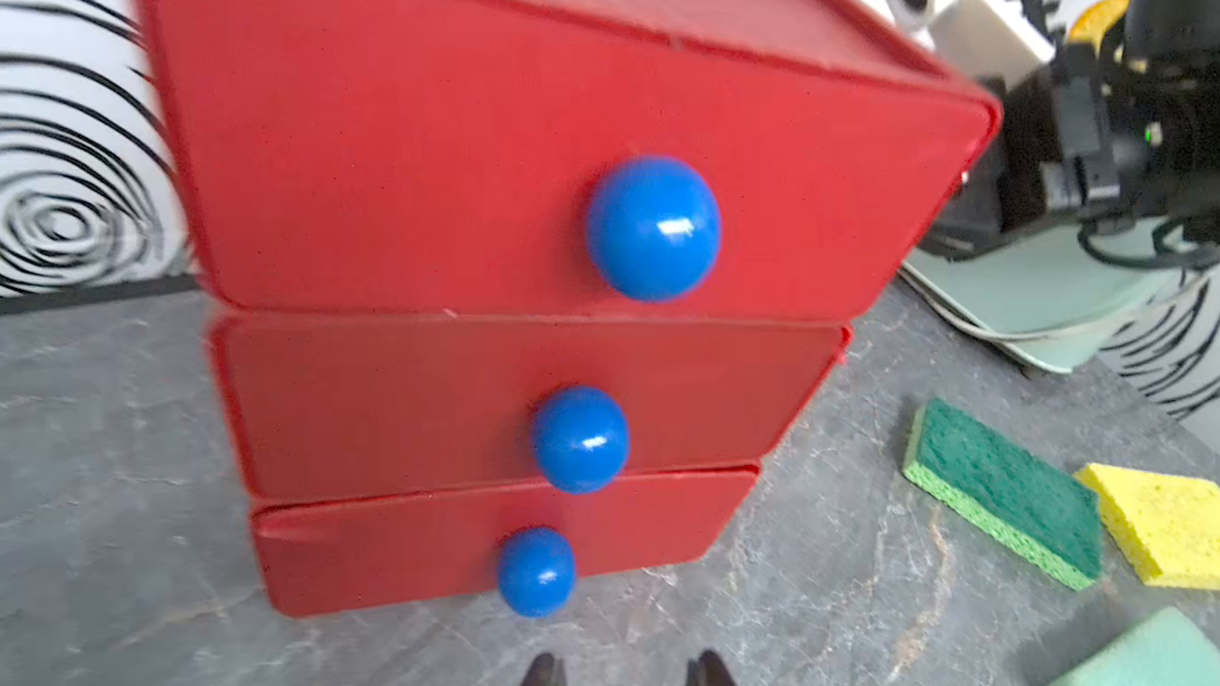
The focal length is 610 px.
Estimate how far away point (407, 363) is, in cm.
15.8
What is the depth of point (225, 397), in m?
0.15
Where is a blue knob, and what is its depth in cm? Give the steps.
Pixel: (656, 208)
Edge pixels: (586, 229), (721, 229)
Span in the image = 721 − 586 = 135 px
Physical span ≈ 2.9 cm
Distance = focal length × physical span / span in the image = 610 × 2.9 / 135 = 13.1 cm
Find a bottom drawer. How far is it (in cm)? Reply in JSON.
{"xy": [378, 551], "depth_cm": 21.4}
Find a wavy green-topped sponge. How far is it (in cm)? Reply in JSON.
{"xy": [1029, 505], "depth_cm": 36.8}
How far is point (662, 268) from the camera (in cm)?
12.8
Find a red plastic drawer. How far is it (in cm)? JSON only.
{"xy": [367, 404], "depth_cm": 16.4}
